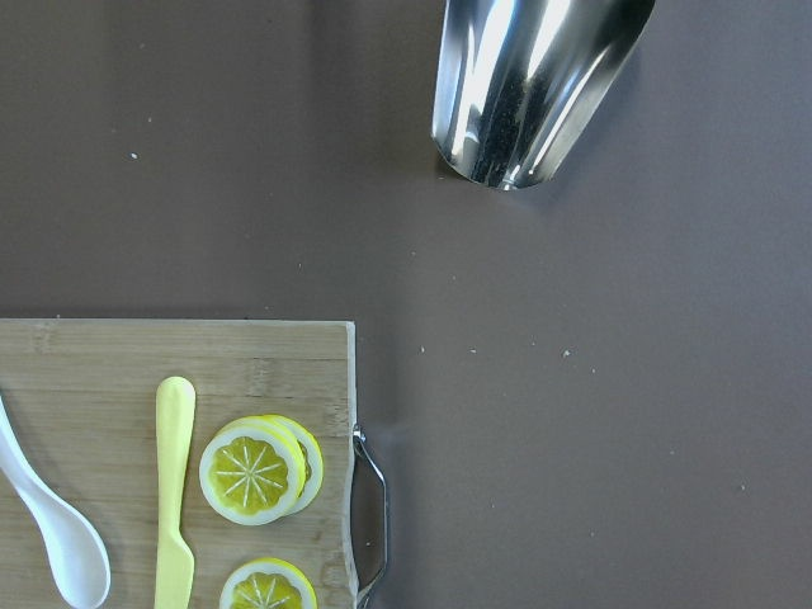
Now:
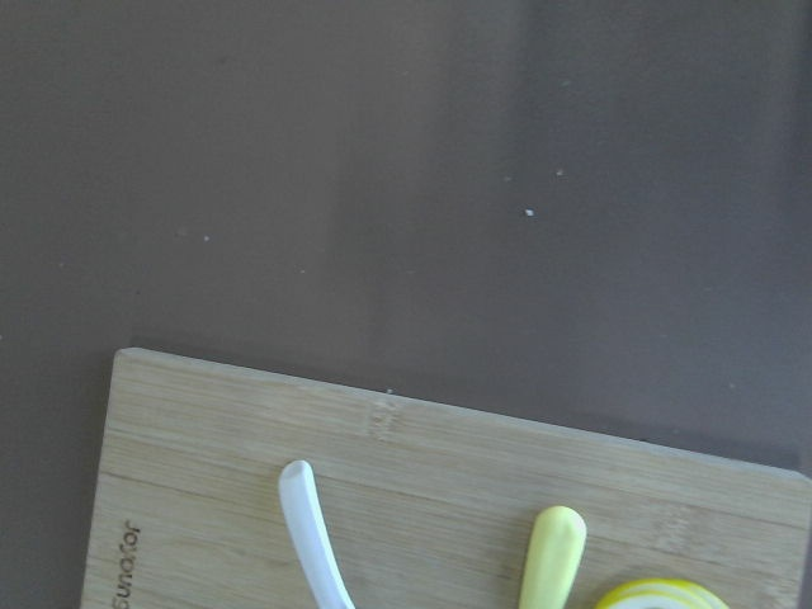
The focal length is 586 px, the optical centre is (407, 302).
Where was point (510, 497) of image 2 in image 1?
[143, 378]
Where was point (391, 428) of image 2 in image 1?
[50, 342]
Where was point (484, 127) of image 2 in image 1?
[86, 93]
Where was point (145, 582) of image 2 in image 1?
out of view
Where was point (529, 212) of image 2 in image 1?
[134, 156]
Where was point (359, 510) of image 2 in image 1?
[40, 410]
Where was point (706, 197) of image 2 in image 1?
[254, 122]
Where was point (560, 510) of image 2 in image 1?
[171, 380]
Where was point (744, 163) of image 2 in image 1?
[276, 90]
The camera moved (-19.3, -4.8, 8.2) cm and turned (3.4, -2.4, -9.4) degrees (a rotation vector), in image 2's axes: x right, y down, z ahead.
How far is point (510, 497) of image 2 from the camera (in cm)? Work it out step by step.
In image 1: (143, 378)
Lens distortion: small
Without the rotation = (143, 378) rotated by (-3.4, 2.4, 9.4) degrees = (159, 370)
Shift in x = 159 - 510 = -351 px
Pixels from centre = 159 - 407 = -248 px
Depth = (focal length · move right - pixels from centre · move ahead) / shift = (586 · (-19.3) - (-248) · 8.2) / (-351) = (-11309.8 - (-2033.6)) / (-351) = -9276.2 / (-351) = 26.4 cm
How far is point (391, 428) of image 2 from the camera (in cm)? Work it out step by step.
In image 1: (50, 342)
Lens distortion: small
Without the rotation = (50, 342) rotated by (-3.4, 2.4, 9.4) degrees = (77, 320)
Shift in x = 77 - 391 = -314 px
Pixels from centre = 77 - 407 = -330 px
Depth = (focal length · move right - pixels from centre · move ahead) / shift = (586 · (-19.3) - (-330) · 8.2) / (-314) = (-11309.8 - (-2706)) / (-314) = -8603.8 / (-314) = 27.4 cm
